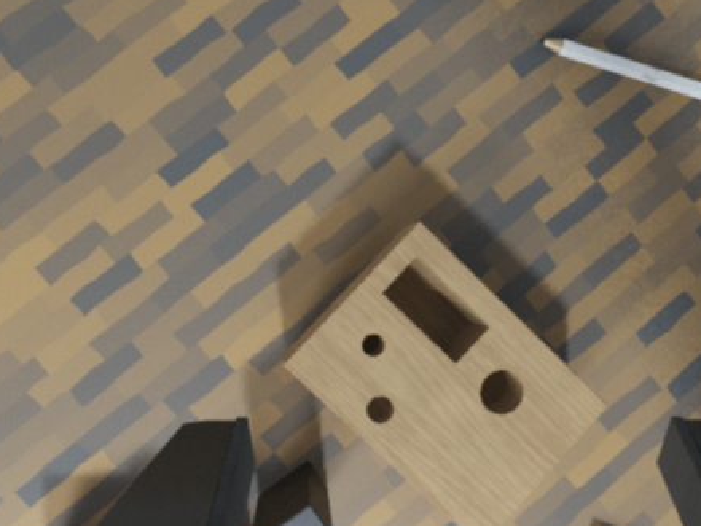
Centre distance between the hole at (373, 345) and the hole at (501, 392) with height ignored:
6cm
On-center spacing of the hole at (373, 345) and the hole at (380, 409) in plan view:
3cm
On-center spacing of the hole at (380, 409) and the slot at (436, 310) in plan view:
5cm
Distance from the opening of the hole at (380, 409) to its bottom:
1cm
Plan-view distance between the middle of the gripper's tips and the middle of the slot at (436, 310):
4cm
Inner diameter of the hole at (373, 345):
1cm
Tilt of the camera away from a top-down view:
4 degrees
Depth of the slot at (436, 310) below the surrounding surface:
4cm
